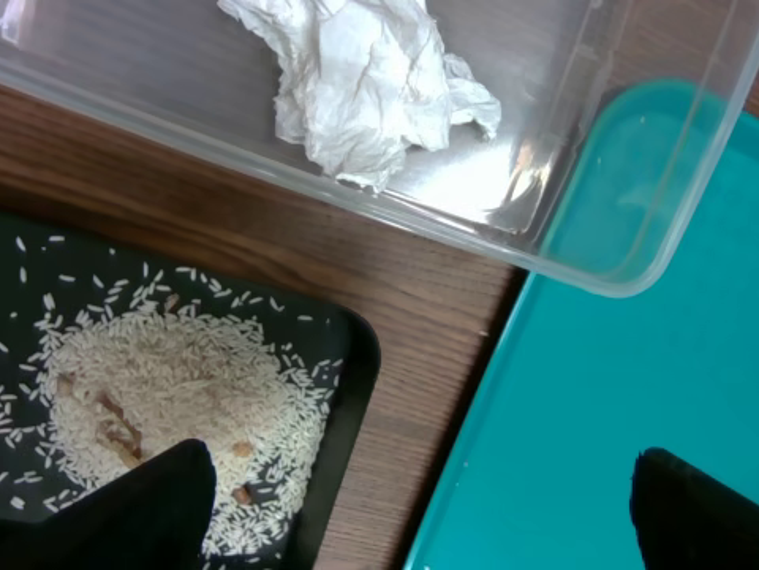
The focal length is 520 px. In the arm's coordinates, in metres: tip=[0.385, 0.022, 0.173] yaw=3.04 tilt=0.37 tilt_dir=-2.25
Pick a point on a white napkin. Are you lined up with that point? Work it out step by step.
White napkin: at (377, 89)
Where the gripper would land: (352, 300)
Offset right in the picture ≈ 0.008 m
Offset up in the picture ≈ 0.096 m
Picture right, in the arm's axes = (cos(yaw), sin(yaw)) = (cos(3.04), sin(3.04)) = (-0.995, 0.101)
Picture up, in the arm's axes = (-sin(yaw), cos(yaw)) = (-0.101, -0.995)
Move = offset right × picture right + offset up × picture up = 0.008 × (-0.995, 0.101) + 0.096 × (-0.101, -0.995) = (-0.018, -0.095) m
Target = tip + move = (0.385, 0.022) + (-0.018, -0.095) = (0.367, -0.073) m
Distance to move = √((-0.018)² + (-0.095)²) = 0.097 m
Lined up (within 0.02 m)? 0.097 ≥ 0.02, so no
